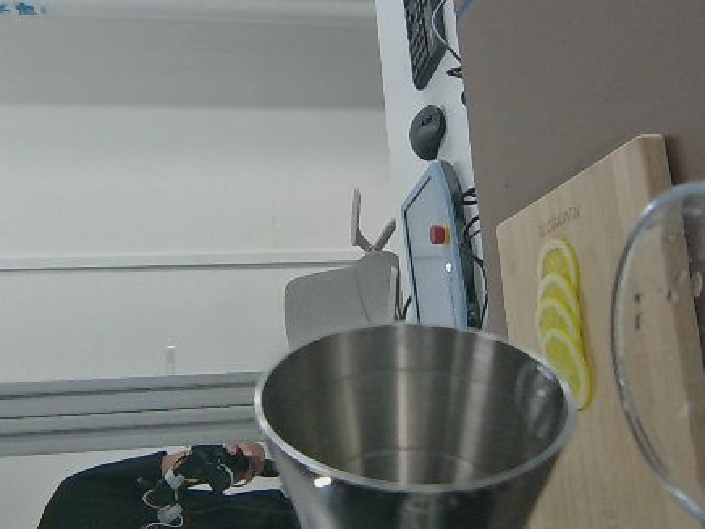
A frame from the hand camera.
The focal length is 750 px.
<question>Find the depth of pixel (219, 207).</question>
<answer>270cm.</answer>
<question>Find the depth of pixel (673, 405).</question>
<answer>17cm.</answer>
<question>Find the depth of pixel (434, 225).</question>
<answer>110cm.</answer>
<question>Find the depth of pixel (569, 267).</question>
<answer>55cm.</answer>
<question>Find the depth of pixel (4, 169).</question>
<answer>259cm.</answer>
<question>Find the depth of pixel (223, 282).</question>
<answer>265cm.</answer>
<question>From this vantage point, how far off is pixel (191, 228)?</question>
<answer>267cm.</answer>
